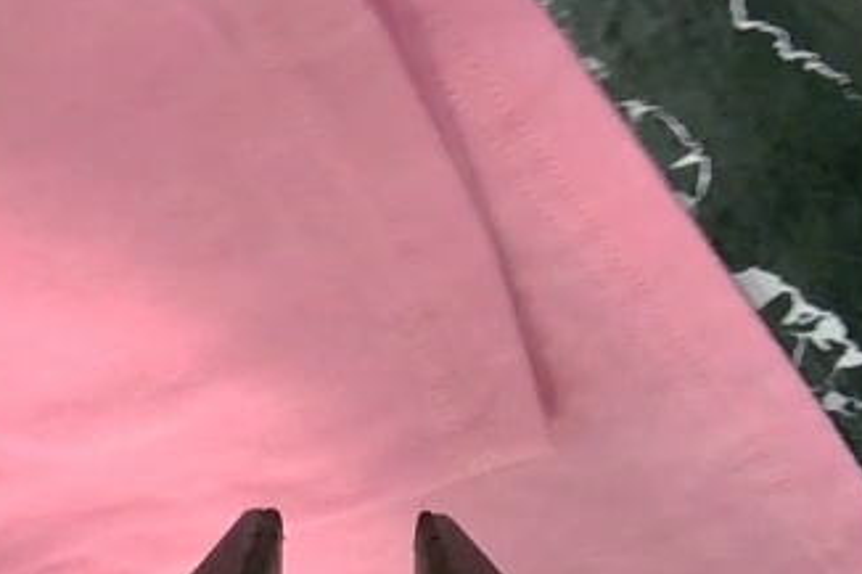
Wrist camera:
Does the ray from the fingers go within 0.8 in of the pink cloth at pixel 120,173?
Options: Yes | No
No
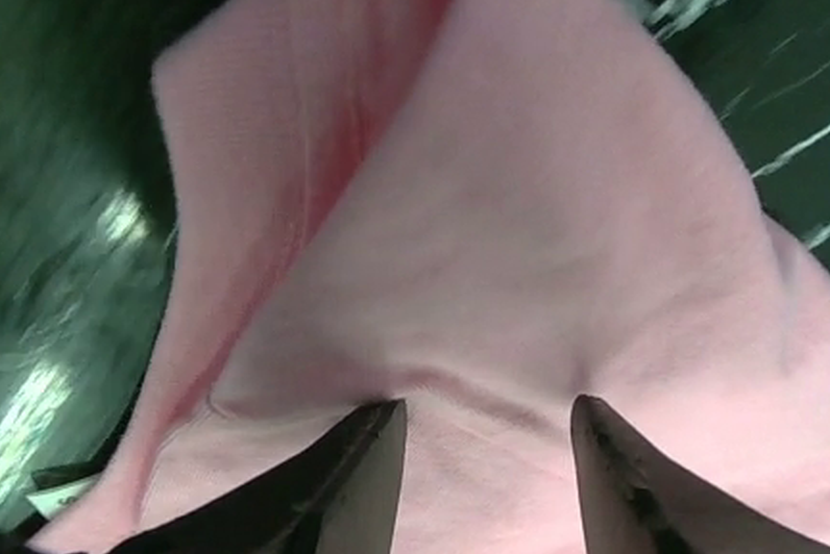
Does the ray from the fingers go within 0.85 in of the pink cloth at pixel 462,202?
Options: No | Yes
No
